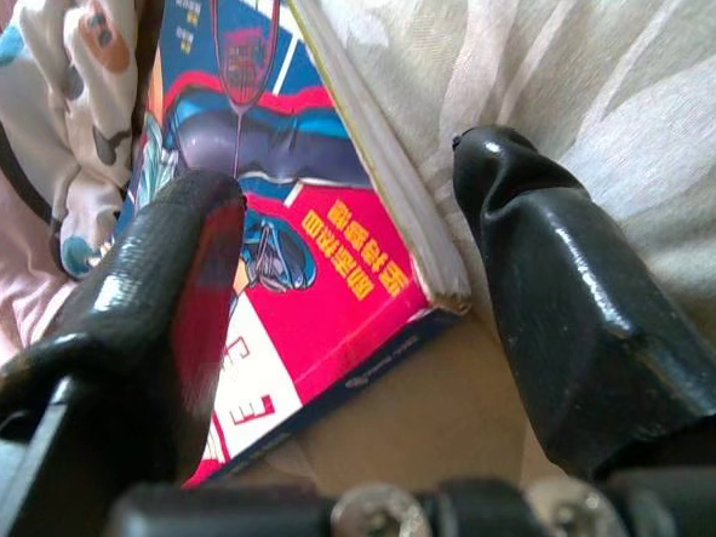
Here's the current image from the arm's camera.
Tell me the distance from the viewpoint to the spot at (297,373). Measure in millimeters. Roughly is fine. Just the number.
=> 131
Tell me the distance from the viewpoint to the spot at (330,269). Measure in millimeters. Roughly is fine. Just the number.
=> 120
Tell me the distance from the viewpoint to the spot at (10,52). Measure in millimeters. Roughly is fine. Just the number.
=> 253
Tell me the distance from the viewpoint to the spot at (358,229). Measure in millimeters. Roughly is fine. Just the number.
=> 112
